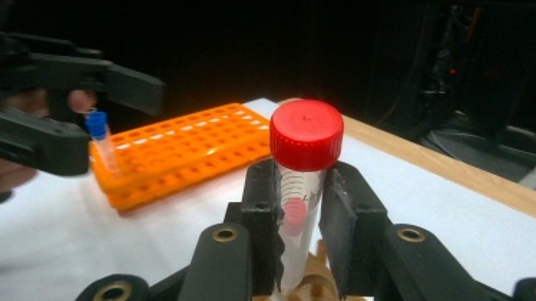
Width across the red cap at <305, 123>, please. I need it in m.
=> 0.017 metres
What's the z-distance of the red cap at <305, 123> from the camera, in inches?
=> 2.8 inches
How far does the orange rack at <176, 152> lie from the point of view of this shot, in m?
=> 0.391 metres
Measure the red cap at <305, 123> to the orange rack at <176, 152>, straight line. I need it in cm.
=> 34.4 centimetres
